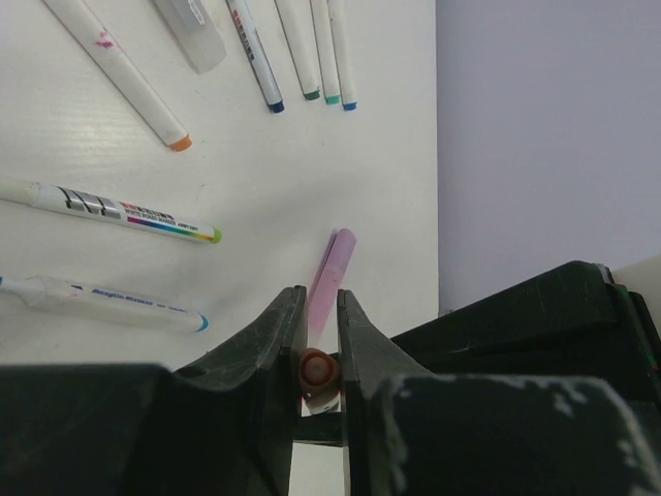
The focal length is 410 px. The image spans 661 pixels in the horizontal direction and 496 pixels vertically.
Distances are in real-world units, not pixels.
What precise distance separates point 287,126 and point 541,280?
0.225 m

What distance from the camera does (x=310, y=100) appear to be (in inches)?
13.16

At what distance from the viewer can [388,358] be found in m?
0.083

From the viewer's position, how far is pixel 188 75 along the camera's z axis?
0.732ft

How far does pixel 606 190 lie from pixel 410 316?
37.0cm

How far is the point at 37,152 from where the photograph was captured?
0.160 meters

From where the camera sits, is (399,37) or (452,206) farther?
(452,206)

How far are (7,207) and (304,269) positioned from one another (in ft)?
0.706

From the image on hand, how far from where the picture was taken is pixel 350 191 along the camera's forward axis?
409 mm

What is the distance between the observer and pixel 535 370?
0.143 meters

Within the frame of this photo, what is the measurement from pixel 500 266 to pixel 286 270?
0.542 meters

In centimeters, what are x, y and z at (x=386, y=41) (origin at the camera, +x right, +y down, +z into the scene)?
(6.1, -24.7, 47.3)

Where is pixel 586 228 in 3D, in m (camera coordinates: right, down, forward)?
(0.413, -0.038, 0.658)

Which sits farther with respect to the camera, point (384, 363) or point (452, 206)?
point (452, 206)

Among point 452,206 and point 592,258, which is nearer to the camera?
point 592,258

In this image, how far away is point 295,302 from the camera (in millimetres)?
124

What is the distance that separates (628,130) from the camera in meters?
0.600

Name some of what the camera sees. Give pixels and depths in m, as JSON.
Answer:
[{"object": "orange cap", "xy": [318, 369], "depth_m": 0.113}]
